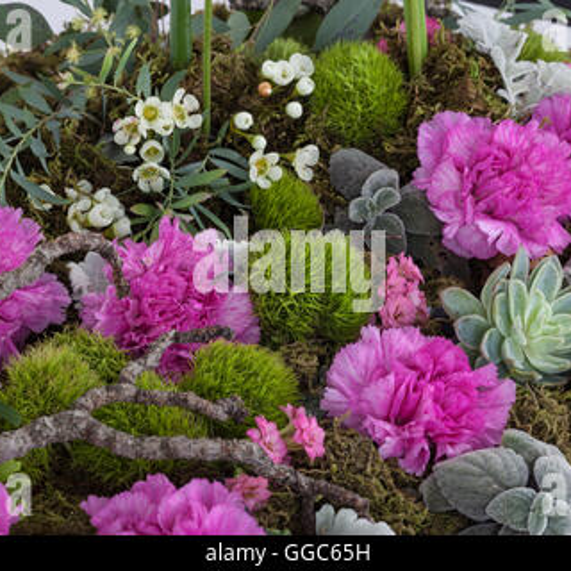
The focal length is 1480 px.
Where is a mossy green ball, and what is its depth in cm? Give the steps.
Pixel: (243, 382)
Endpoints: (193, 368), (297, 398)
Apparent span = √((297 - 193)² + (398 - 368)²) = 108 px
True span ≈ 3.9 cm
Distance = focal length · true span / apparent span = 1480 · 3.9 / 108 = 53.4 cm
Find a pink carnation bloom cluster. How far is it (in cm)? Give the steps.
Pixel: (416, 397)
Endpoints: (329, 372), (505, 422)
Apparent span = √((505 - 329)² + (422 - 372)²) = 183 px
True span ≈ 6.7 cm
Distance = focal length · true span / apparent span = 1480 · 6.7 / 183 = 54.2 cm
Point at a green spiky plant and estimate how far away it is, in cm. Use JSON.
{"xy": [525, 322], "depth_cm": 56.8}
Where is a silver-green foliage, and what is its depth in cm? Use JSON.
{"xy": [520, 491], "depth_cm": 51.2}
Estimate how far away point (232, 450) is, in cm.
47.9
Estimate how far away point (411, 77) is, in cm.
66.2
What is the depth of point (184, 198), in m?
0.613
